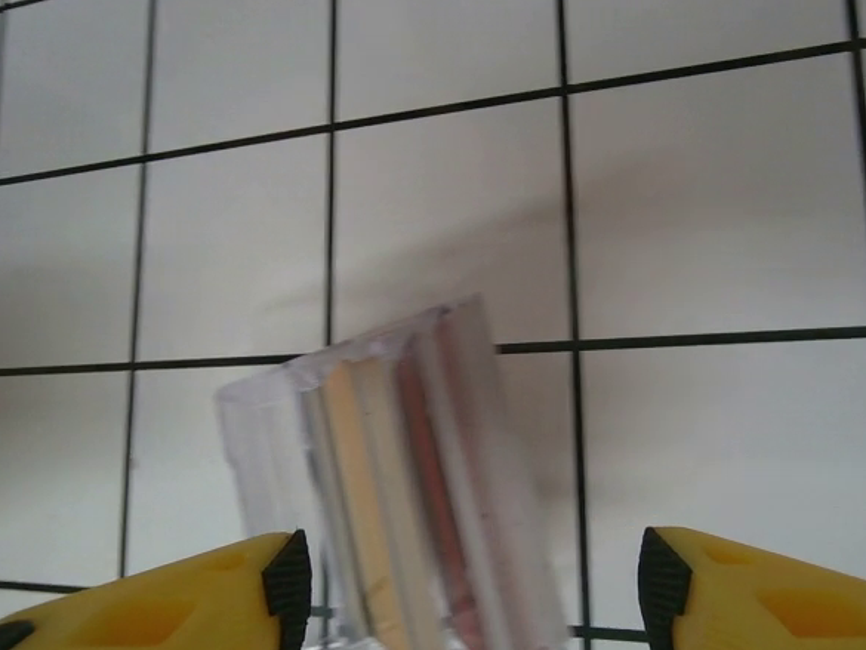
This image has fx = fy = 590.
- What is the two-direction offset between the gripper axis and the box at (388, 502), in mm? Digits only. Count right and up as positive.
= [-22, -38]
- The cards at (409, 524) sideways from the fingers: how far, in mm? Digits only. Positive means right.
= -16
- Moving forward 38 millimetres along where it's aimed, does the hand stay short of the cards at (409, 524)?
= yes
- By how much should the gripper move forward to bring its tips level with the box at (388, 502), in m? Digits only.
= 0.057
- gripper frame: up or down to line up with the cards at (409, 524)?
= down
